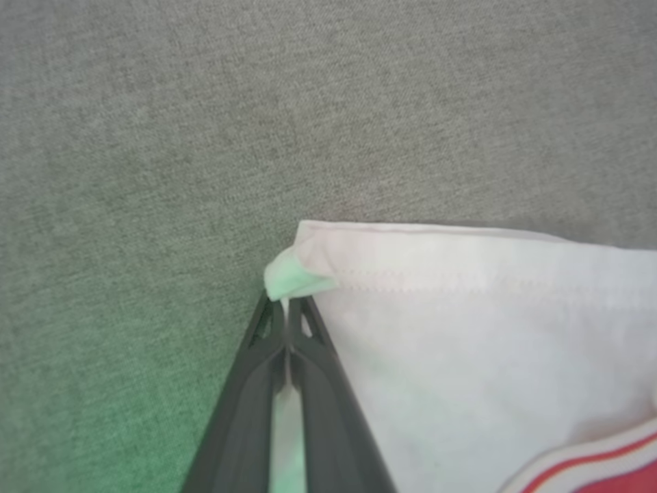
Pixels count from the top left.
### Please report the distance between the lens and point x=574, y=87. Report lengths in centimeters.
12.4 centimeters

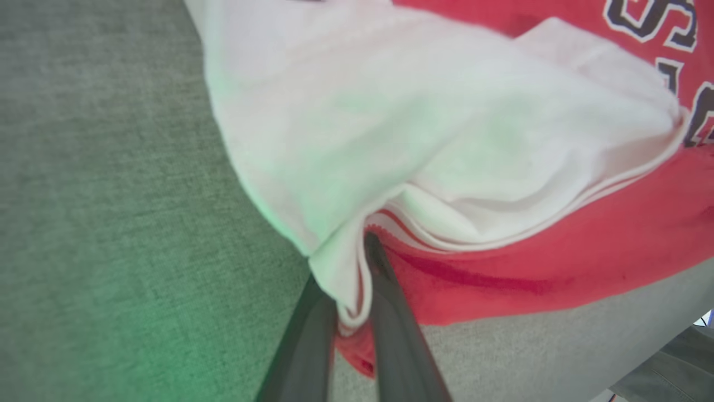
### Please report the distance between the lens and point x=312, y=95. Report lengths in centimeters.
7.1 centimeters

